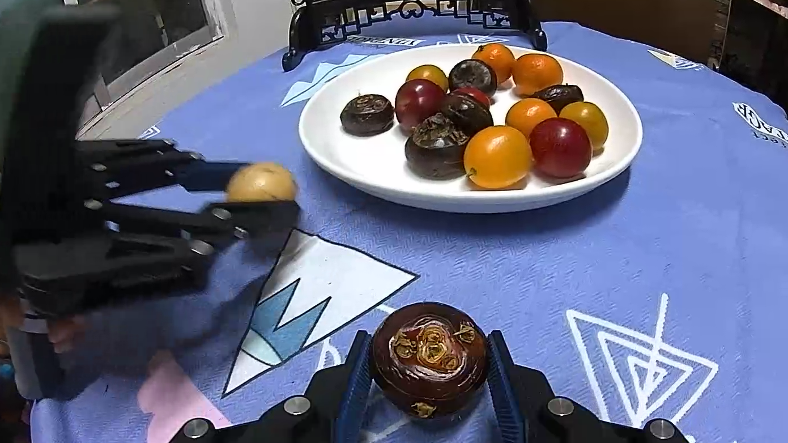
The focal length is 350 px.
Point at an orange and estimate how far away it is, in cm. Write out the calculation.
Pixel: (499, 153)
Edge pixels: (464, 168), (529, 146)
Apparent size = √((529 − 464)² + (168 − 146)²) = 69 px
Actual size ≈ 3.8 cm
Distance from the camera = focal length × actual size ÷ apparent size = 350 × 3.8 ÷ 69 = 19.3 cm
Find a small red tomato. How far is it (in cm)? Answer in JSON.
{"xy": [562, 148], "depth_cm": 18.2}
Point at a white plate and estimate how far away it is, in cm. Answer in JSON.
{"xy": [370, 164], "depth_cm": 22.9}
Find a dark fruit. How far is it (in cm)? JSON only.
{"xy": [370, 113], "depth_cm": 24.1}
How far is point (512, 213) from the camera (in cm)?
19.5
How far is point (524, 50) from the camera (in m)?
0.302
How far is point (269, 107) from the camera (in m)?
0.342
